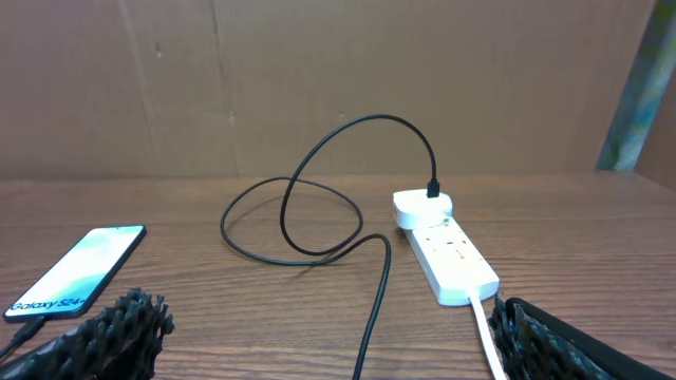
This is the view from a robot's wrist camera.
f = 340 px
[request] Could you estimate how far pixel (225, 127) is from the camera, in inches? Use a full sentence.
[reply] Pixel (225, 127) sits 24 in from the camera.
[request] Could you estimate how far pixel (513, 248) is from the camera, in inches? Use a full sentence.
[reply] Pixel (513, 248) sits 16 in from the camera.
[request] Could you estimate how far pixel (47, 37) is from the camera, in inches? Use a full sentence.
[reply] Pixel (47, 37) sits 21 in from the camera.
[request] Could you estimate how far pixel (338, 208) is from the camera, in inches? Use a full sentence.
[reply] Pixel (338, 208) sits 20 in from the camera.
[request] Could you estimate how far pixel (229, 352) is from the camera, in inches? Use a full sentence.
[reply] Pixel (229, 352) sits 12 in from the camera.
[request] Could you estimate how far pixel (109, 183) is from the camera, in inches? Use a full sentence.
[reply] Pixel (109, 183) sits 25 in from the camera.
